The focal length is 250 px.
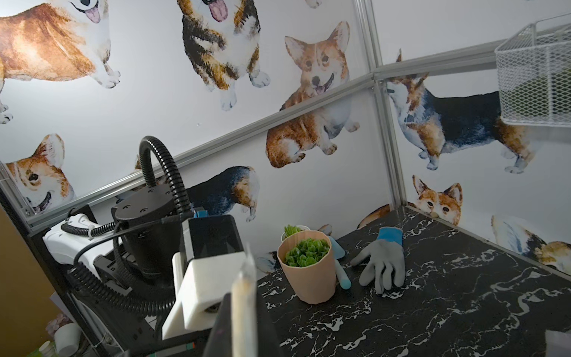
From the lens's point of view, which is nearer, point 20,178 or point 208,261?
point 208,261

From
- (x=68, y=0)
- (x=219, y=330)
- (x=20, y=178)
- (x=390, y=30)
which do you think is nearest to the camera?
(x=219, y=330)

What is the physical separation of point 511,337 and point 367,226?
15.24 inches

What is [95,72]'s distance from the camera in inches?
20.59

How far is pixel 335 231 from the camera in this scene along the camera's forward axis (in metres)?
0.904

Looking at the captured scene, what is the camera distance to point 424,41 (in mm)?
650

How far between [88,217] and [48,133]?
0.312 metres

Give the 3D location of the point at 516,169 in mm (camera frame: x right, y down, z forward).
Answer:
(480, -22, 618)

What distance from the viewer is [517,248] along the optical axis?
671 mm

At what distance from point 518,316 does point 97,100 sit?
954 millimetres

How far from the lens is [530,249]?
2.140ft

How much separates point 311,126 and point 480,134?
1.278 ft

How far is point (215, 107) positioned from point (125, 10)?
0.973ft

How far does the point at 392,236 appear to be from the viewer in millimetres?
768

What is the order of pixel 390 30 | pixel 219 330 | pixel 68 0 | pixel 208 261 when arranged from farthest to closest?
pixel 390 30, pixel 68 0, pixel 208 261, pixel 219 330

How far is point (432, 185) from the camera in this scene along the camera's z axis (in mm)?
823

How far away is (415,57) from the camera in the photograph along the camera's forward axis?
2.252 feet

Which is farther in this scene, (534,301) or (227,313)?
(534,301)

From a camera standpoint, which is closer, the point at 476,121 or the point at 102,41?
the point at 102,41

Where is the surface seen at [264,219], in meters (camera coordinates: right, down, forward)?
(-0.073, 0.118, 0.795)

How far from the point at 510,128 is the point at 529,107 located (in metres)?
0.207

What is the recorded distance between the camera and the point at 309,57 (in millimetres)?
723

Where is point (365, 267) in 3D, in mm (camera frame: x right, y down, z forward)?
(201, 217, 715)
